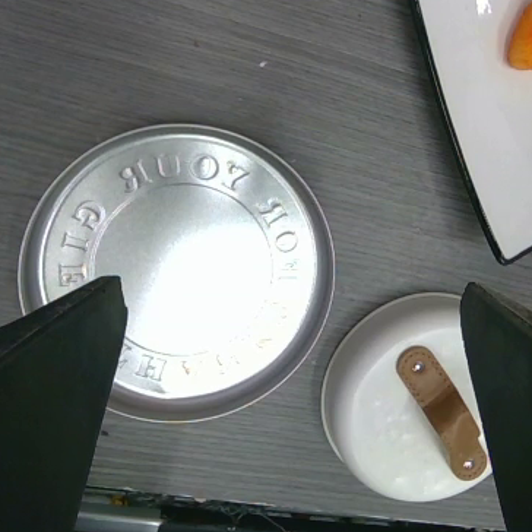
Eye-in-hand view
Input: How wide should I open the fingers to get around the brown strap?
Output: Probably around 1.8 centimetres.
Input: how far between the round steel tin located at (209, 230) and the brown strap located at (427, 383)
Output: They're about 12.6 centimetres apart.
